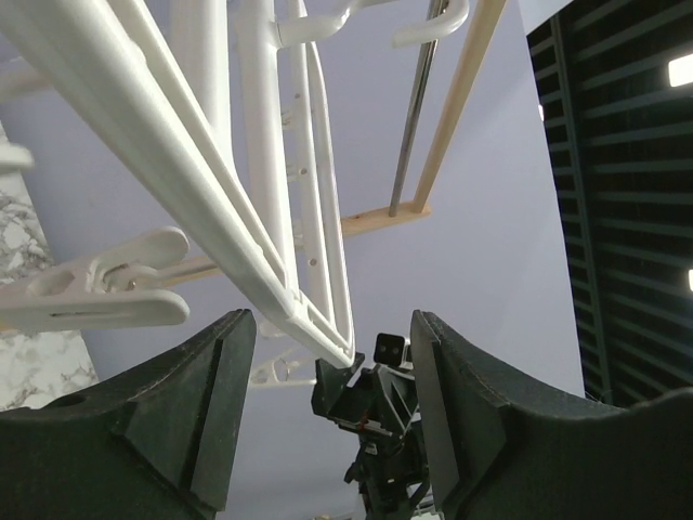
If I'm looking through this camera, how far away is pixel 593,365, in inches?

About 111.2 inches.

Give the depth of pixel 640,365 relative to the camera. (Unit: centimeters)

I'd estimate 243.5 centimeters.

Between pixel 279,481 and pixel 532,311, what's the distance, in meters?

Close to 0.644 meters.

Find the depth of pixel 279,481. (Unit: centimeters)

About 90.3 centimeters from the camera.

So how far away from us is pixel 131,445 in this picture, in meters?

0.064 meters.

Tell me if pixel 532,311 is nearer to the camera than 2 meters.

yes

